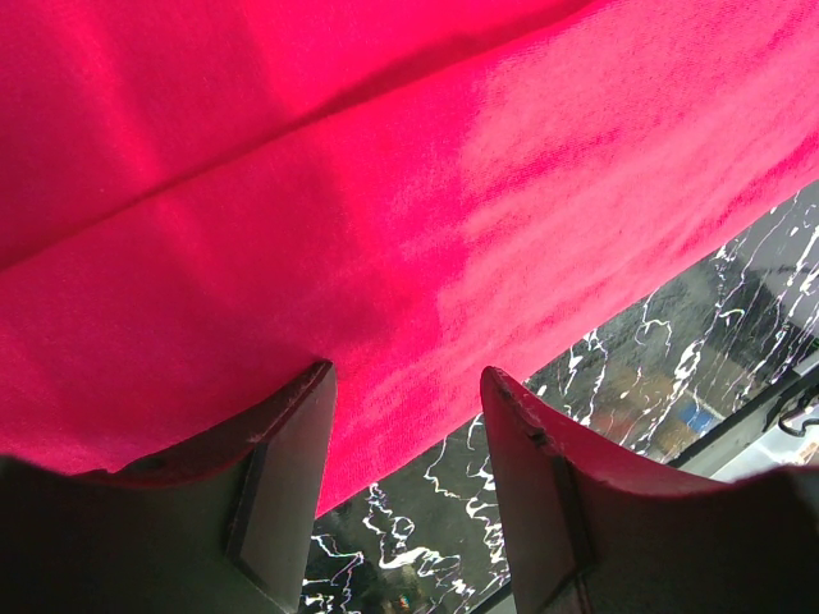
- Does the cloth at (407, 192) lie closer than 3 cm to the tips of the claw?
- No.
